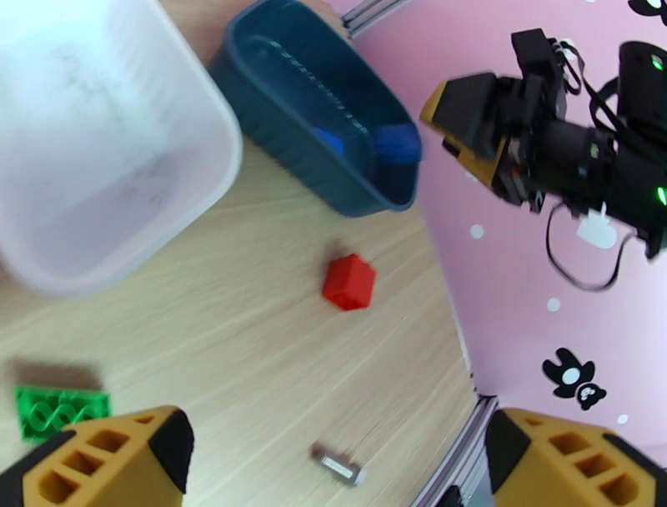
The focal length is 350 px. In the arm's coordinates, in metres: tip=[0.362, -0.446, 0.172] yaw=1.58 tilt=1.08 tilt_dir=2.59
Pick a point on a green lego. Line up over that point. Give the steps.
Green lego: pixel (75, 405)
Where the gripper would land: (166, 397)
Gap right in the image: about -0.064 m
Gap up in the image: about -0.012 m
Image right, in the arm's axes = (cos(yaw), sin(yaw)) = (cos(1.58), sin(1.58)) = (-0.009, 1.000)
Image up, in the arm's axes = (-sin(yaw), cos(yaw)) = (-1.000, -0.009)
Move = gap right * image right + gap up * image up = -0.064 * (-0.009, 1.000) + (-0.012) * (-1.000, -0.009) = (0.013, -0.064) m
New position = tip + move = (0.362, -0.446) + (0.013, -0.064) = (0.375, -0.510) m
Distance to move = sqrt(0.013^2 + (-0.064)^2) = 0.065 m
Lined up to begin with (within 0.02 m)? 0.065 >= 0.02, so no
